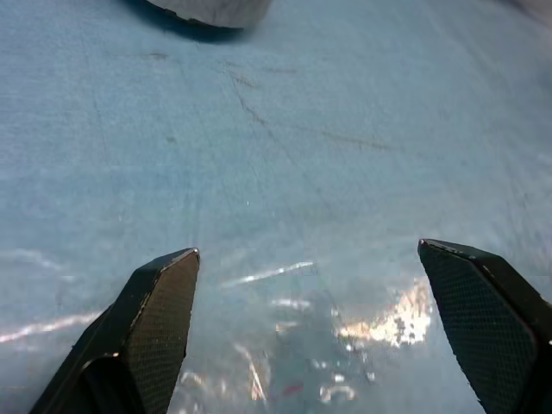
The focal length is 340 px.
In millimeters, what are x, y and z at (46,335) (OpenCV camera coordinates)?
(-67, 37, 99)

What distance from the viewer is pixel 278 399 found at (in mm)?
116

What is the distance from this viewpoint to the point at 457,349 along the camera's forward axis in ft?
0.28

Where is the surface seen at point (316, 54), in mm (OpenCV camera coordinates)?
(27, -104, 228)

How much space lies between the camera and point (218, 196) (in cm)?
14.4

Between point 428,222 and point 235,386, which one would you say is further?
point 428,222

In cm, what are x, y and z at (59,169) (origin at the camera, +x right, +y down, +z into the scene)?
(-7.8, -1.5, 12.2)

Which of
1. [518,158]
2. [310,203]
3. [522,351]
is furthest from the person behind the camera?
[518,158]

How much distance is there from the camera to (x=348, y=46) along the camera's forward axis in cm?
25.1

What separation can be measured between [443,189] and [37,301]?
0.22m

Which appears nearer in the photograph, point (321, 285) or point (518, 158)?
point (321, 285)

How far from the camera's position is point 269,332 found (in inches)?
4.96

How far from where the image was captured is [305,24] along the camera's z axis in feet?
0.79

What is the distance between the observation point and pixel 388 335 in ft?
0.48

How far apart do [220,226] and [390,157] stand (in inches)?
4.86

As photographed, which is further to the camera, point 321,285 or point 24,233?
point 321,285

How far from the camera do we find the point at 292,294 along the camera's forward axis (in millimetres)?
137

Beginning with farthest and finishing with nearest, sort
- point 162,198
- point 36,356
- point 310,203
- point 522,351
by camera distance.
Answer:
point 310,203 → point 162,198 → point 36,356 → point 522,351

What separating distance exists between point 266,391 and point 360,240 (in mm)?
82

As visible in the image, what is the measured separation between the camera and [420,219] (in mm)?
193

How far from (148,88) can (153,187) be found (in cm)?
5.3

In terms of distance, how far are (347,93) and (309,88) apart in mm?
30

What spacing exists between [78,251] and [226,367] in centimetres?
6.3
